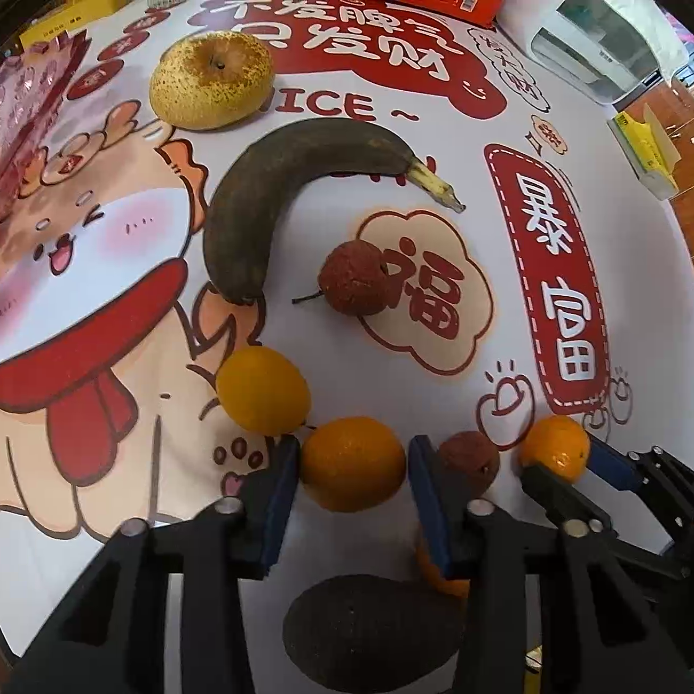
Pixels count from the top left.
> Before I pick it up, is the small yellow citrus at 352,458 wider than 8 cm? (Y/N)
N.
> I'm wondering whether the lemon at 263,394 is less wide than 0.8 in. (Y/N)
N.
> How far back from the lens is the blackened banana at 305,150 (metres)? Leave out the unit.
0.129
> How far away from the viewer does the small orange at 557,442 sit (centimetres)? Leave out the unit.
13.4
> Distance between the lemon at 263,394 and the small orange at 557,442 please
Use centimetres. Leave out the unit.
13.7
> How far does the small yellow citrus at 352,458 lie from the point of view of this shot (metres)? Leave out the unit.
0.105
